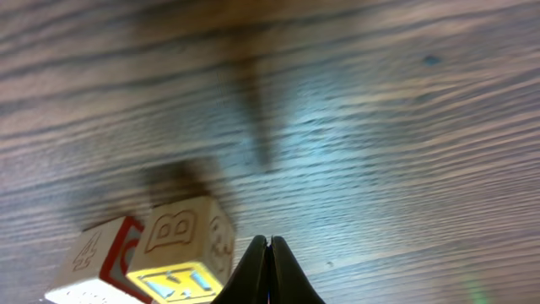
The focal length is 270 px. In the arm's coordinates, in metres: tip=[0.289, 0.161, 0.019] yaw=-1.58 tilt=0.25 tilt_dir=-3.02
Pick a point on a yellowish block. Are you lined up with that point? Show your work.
Yellowish block: at (180, 265)
Spot straight below the gripper: (265, 194)
Error right in the image ≈ -0.029 m
Error up in the image ≈ -0.002 m
Image right, in the arm's axes = (cos(yaw), sin(yaw)) = (cos(-1.58), sin(-1.58)) = (-0.009, -1.000)
Image up, in the arm's axes = (-sin(yaw), cos(yaw)) = (1.000, -0.009)
Move = error right × image right + error up × image up = -0.029 × (-0.009, -1.000) + (-0.002) × (1.000, -0.009) = (-0.002, 0.029) m
Goal = tip + move = (0.289, 0.161) + (-0.002, 0.029) = (0.287, 0.190) m
Distance to move = √((-0.002)² + 0.029²) = 0.029 m
Lined up (within 0.02 m)? 0.029 ≥ 0.02, so no
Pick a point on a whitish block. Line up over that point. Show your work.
Whitish block: at (90, 282)
Spot straight below the gripper: (265, 194)
Error right in the image ≈ -0.066 m
Error up in the image ≈ -0.017 m
Image right, in the arm's axes = (cos(yaw), sin(yaw)) = (cos(-1.58), sin(-1.58)) = (-0.009, -1.000)
Image up, in the arm's axes = (-sin(yaw), cos(yaw)) = (1.000, -0.009)
Move = error right × image right + error up × image up = -0.066 × (-0.009, -1.000) + (-0.017) × (1.000, -0.009) = (-0.016, 0.066) m
Goal = tip + move = (0.289, 0.161) + (-0.016, 0.066) = (0.273, 0.227) m
Distance to move = √((-0.016)² + 0.066²) = 0.068 m
Lined up to begin with (within 0.02 m)? 0.068 ≥ 0.02, so no
